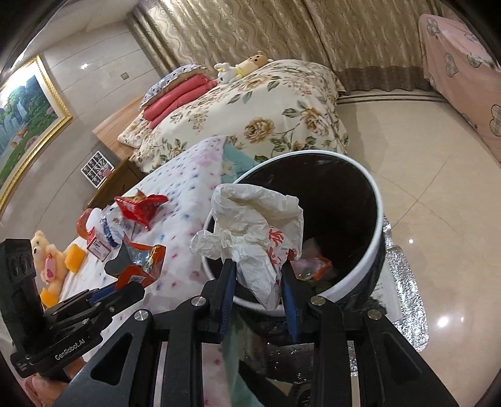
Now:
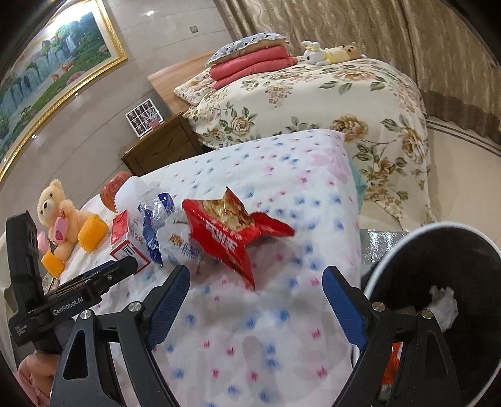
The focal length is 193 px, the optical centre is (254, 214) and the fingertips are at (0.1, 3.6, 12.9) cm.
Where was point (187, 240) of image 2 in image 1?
[122, 220]
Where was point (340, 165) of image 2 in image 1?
[208, 157]
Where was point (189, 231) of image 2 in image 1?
[122, 214]
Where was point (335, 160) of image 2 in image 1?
[204, 155]
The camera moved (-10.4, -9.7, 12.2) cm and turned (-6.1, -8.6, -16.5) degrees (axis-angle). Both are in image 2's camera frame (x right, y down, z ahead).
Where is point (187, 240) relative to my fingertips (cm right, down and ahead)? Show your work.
Same point in image 1: (122, 220)
Lens distortion: too large to triangulate
Estimated depth ≈ 15.8 cm
Right of the camera ≈ -5.8 cm
Down from the camera ≈ 2.2 cm
From the fingertips = (right, down, depth) - fingertips = (-5.8, 2.2, 15.8) - (0.1, 3.6, 12.9) = (-5.9, -1.4, 2.9) cm
Between the fingers? no
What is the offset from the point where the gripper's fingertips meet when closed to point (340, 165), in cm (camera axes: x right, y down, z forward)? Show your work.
Same point in image 1: (208, 157)
Lens distortion: too large to triangulate
Estimated depth ≈ 21.7 cm
Right of the camera ≈ 10.7 cm
Down from the camera ≈ -6.2 cm
From the fingertips = (right, down, depth) - fingertips = (10.7, -6.2, 21.7) - (0.1, 3.6, 12.9) = (10.6, -9.8, 8.8) cm
Between the fingers? no
